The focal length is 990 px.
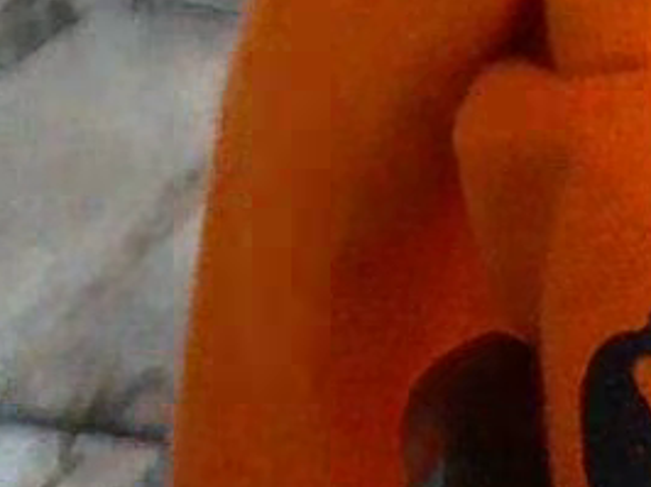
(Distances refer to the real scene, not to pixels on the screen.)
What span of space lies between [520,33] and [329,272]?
0.031 meters

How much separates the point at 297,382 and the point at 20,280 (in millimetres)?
899

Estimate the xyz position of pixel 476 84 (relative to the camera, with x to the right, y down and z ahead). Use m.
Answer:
(0.012, -0.013, 0.083)

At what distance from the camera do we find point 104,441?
2.810 feet

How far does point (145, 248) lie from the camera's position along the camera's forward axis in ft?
3.288

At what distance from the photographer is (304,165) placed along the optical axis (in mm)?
97

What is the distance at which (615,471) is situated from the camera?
0.205 ft

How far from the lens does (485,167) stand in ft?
0.254

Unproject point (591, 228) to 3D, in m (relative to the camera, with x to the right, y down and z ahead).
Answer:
(0.019, -0.001, 0.069)

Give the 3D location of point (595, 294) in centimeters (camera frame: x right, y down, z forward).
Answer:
(1.8, 0.3, 6.7)

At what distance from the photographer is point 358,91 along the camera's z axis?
3.59 inches

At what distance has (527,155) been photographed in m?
0.074

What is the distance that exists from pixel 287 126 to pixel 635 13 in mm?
35

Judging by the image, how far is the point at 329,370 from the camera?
0.340 feet

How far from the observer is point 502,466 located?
65 millimetres

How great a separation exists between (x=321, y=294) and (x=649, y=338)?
0.044 meters

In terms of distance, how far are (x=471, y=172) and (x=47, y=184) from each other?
1.007 metres
